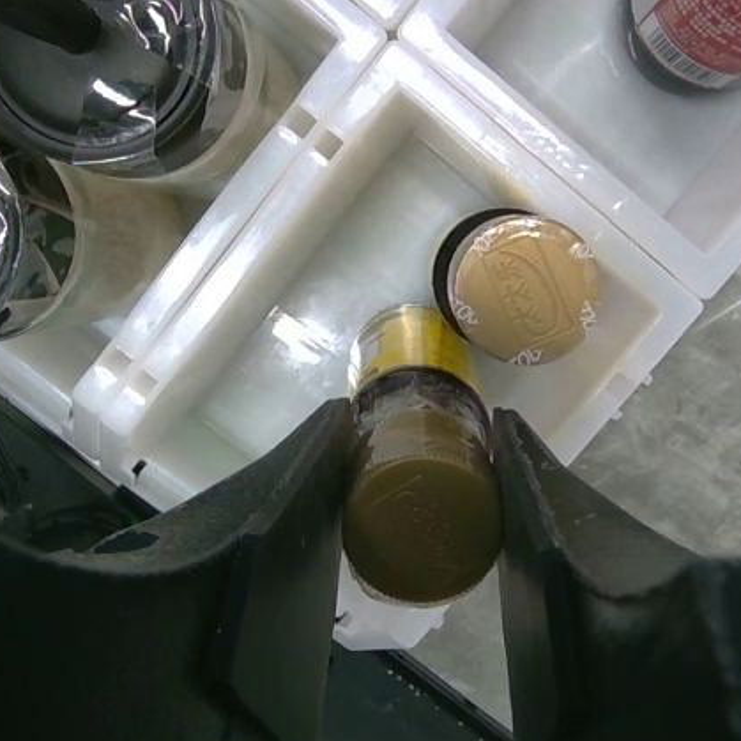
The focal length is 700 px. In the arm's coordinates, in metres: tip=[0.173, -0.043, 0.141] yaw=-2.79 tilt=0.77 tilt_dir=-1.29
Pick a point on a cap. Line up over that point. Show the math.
Cap: at (517, 278)
Spot straight below the gripper: (426, 422)
Offset right in the picture: about 0.015 m
Offset up in the picture: about 0.032 m
Picture right, in the arm's axes = (cos(yaw), sin(yaw)) = (cos(-2.79), sin(-2.79)) = (-0.939, -0.344)
Picture up, in the arm's axes = (-sin(yaw), cos(yaw)) = (0.344, -0.939)
Move = offset right * picture right + offset up * picture up = 0.015 * (-0.939, -0.344) + 0.032 * (0.344, -0.939) = (-0.003, -0.035) m
New position = tip + move = (0.173, -0.043) + (-0.003, -0.035) = (0.170, -0.078) m
Distance to move = sqrt((-0.003)^2 + (-0.035)^2) = 0.035 m
Lined up before the move (within 0.02 m)? 0.035 >= 0.02, so no
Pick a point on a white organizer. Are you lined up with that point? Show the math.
White organizer: at (517, 22)
Spot straight below the gripper: (426, 422)
Offset right in the picture: about 0.036 m
Offset up in the picture: about 0.127 m
Picture right, in the arm's axes = (cos(yaw), sin(yaw)) = (cos(-2.79), sin(-2.79)) = (-0.939, -0.344)
Picture up, in the arm's axes = (-sin(yaw), cos(yaw)) = (0.344, -0.939)
Move = offset right * picture right + offset up * picture up = 0.036 * (-0.939, -0.344) + 0.127 * (0.344, -0.939) = (0.010, -0.132) m
New position = tip + move = (0.173, -0.043) + (0.010, -0.132) = (0.183, -0.175) m
Distance to move = sqrt(0.010^2 + (-0.132)^2) = 0.132 m
Lined up (within 0.02 m)? 0.132 >= 0.02, so no
